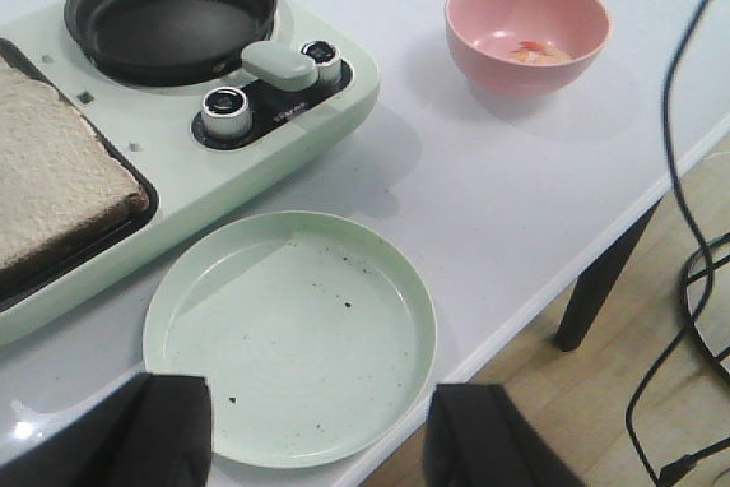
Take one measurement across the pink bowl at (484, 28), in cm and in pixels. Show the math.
True size ~ 12.1 cm
Edge pixels: (450, 48), (600, 48)
Size in the image = 600 - 450 = 150 px
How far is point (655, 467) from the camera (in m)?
1.169
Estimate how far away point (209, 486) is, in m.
0.362
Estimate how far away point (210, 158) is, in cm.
42.5
